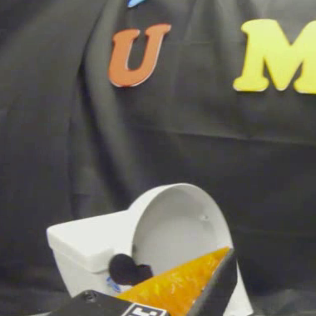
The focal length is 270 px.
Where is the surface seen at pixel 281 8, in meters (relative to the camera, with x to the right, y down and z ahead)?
(0.403, -0.684, 0.827)

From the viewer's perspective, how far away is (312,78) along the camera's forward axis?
0.77 metres

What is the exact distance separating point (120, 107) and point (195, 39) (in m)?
0.49

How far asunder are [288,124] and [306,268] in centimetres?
68.0

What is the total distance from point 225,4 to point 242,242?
1162mm

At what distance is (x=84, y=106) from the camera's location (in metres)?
1.35

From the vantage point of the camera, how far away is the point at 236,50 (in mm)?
937

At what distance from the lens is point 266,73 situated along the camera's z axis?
0.87m

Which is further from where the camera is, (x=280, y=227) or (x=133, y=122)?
(x=133, y=122)

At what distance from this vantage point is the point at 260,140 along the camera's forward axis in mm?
918

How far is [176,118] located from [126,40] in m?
0.57

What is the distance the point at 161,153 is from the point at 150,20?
0.74m

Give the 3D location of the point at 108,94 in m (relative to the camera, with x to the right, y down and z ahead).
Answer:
(-0.277, -0.335, 1.299)

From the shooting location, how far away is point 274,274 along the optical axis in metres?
0.97

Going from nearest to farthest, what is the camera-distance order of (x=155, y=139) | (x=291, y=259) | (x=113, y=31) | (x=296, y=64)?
(x=296, y=64) → (x=291, y=259) → (x=155, y=139) → (x=113, y=31)

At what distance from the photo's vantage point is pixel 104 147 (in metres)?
1.30

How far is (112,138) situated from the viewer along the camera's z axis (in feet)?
4.17

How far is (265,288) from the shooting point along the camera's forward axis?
101.0cm

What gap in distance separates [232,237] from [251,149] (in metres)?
0.43

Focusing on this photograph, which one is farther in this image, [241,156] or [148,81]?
[148,81]

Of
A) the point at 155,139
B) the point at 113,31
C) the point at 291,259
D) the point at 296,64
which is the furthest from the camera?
the point at 113,31

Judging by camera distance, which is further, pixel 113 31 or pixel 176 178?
pixel 113 31

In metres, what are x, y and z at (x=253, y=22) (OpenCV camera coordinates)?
(0.312, -0.609, 0.885)
